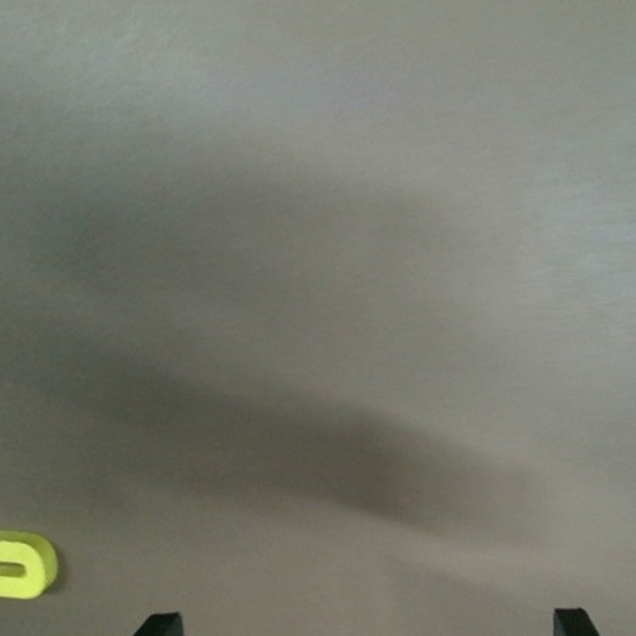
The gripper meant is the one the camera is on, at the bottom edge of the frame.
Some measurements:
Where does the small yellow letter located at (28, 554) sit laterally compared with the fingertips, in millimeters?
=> left by 125 mm
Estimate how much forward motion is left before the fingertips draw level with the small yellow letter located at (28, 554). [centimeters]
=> approx. 5.9 cm
